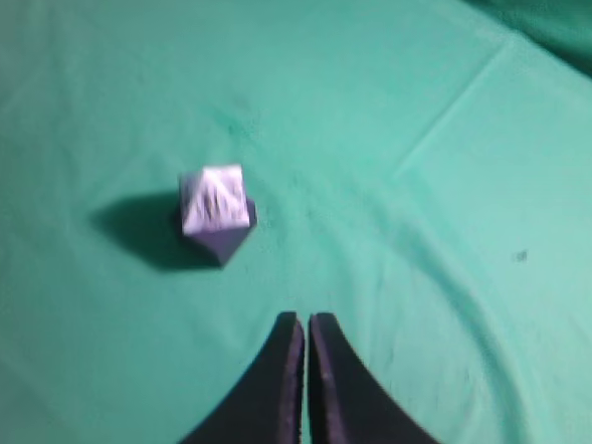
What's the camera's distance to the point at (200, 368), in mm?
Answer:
457 millimetres.
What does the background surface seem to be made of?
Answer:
Cloth or fabric
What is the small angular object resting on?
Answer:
It is resting on the green surface.
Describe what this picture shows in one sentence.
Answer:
A small block-like object with a pale purple top and dark sides sits on a wrinkled green surface, with the dark tips of a gripper at the bottom edge.
